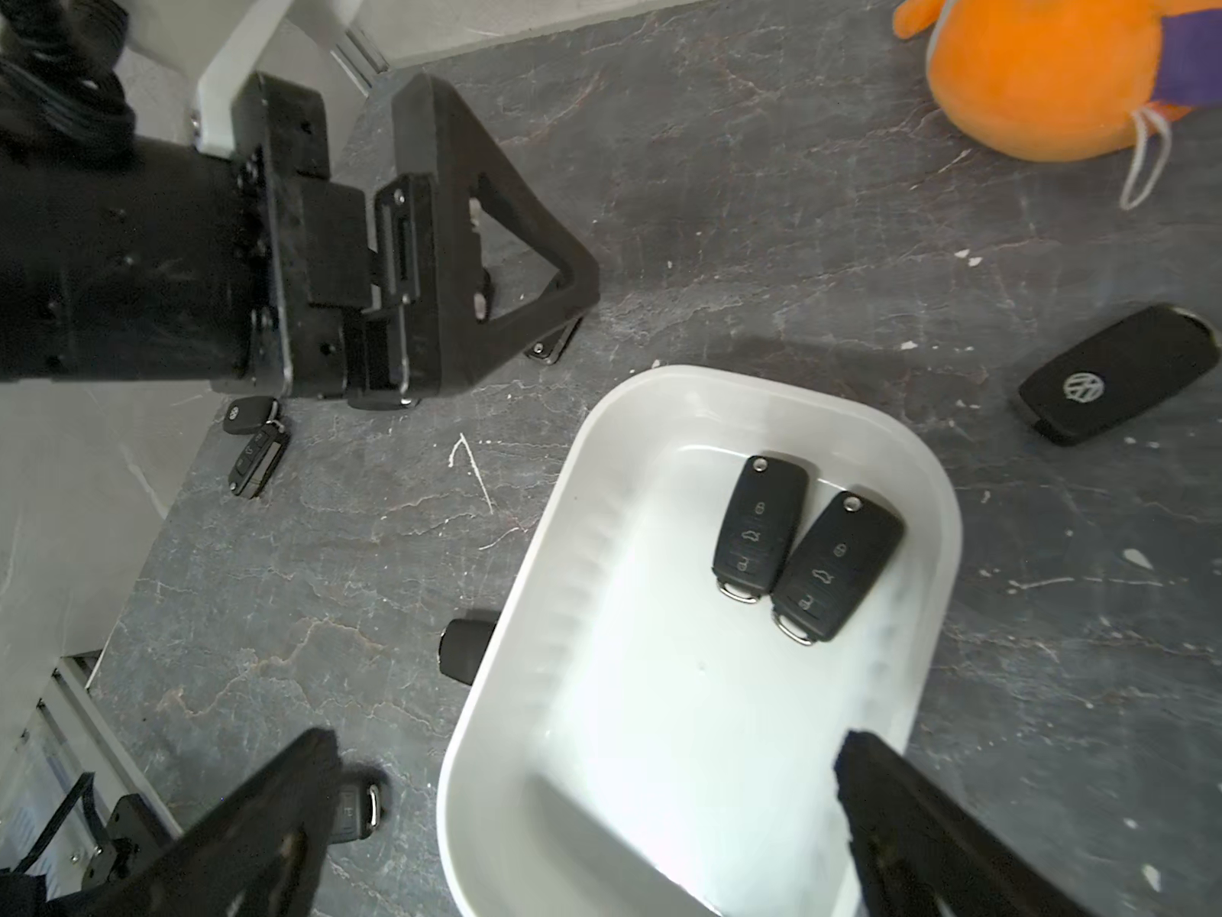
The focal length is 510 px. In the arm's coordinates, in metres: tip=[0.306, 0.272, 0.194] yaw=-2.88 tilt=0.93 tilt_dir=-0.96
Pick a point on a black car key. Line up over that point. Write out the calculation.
Black car key: pixel (844, 552)
Spot straight below the gripper: (755, 714)
Gap right in the image ≈ 0.050 m
Gap up in the image ≈ 0.064 m
Image right, in the arm's axes = (cos(yaw), sin(yaw)) = (cos(-2.88), sin(-2.88)) = (-0.966, -0.259)
Image up, in the arm's axes = (-sin(yaw), cos(yaw)) = (0.259, -0.966)
Move = gap right × image right + gap up × image up = 0.050 × (-0.966, -0.259) + 0.064 × (0.259, -0.966) = (-0.032, -0.075) m
New position = tip + move = (0.306, 0.272) + (-0.032, -0.075) = (0.274, 0.197) m
Length of the move = √((-0.032)² + (-0.075)²) = 0.082 m
Lined up before the move (within 0.02 m)? 0.082 ≥ 0.02, so no
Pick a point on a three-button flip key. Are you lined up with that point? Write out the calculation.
Three-button flip key: pixel (762, 517)
Spot straight below the gripper: (755, 714)
Gap right in the image ≈ 0.016 m
Gap up in the image ≈ 0.083 m
Image right, in the arm's axes = (cos(yaw), sin(yaw)) = (cos(-2.88), sin(-2.88)) = (-0.966, -0.259)
Image up, in the arm's axes = (-sin(yaw), cos(yaw)) = (0.259, -0.966)
Move = gap right × image right + gap up × image up = 0.016 × (-0.966, -0.259) + 0.083 × (0.259, -0.966) = (0.006, -0.084) m
New position = tip + move = (0.306, 0.272) + (0.006, -0.084) = (0.312, 0.188) m
Length of the move = √(0.006² + (-0.084)²) = 0.084 m
Lined up (within 0.02 m)? 0.084 ≥ 0.02, so no
